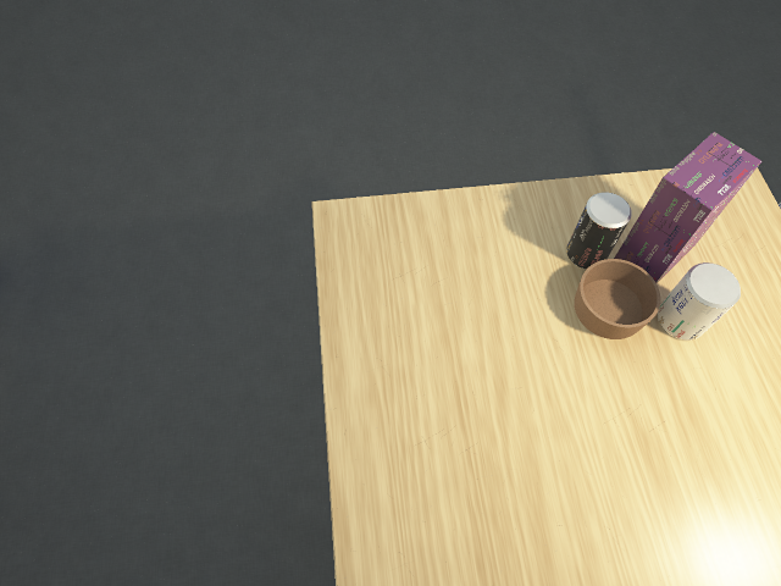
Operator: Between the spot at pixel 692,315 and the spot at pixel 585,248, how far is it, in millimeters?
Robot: 180 mm.
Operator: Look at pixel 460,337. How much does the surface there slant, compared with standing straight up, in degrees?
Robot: 90 degrees.
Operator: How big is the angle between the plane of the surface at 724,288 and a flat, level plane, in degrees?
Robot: 0 degrees.
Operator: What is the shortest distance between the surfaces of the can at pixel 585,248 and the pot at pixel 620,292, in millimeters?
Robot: 11 mm.
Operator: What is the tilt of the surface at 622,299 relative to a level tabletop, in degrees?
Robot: 0 degrees.
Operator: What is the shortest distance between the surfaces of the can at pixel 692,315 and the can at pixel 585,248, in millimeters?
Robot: 106 mm.
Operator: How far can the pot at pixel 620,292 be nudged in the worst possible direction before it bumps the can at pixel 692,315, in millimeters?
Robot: 13 mm.
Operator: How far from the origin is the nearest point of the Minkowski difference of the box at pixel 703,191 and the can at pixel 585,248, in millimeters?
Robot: 10 mm.
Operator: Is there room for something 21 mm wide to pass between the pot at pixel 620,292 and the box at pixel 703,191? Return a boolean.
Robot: False
